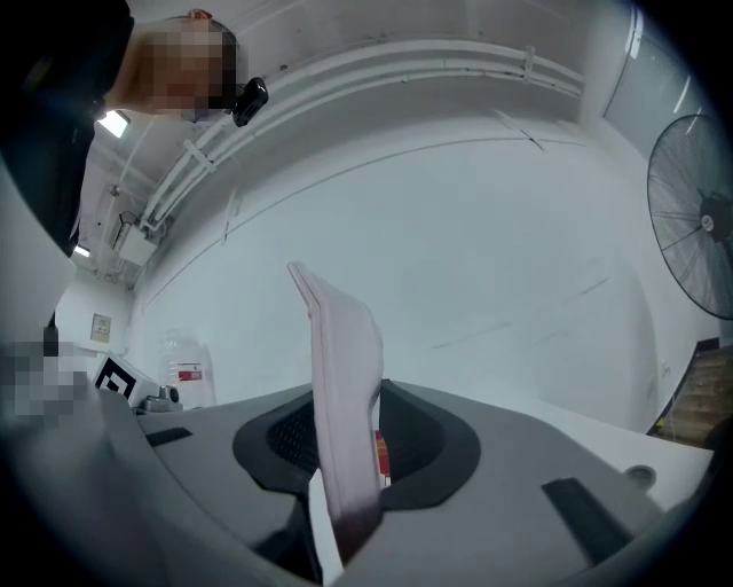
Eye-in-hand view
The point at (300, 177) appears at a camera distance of 1.064 m.
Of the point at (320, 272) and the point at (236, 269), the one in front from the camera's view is the point at (320, 272).
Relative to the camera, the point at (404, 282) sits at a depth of 0.658 m.
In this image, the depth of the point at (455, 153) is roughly 0.780 m.
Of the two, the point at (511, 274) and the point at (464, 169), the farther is the point at (464, 169).
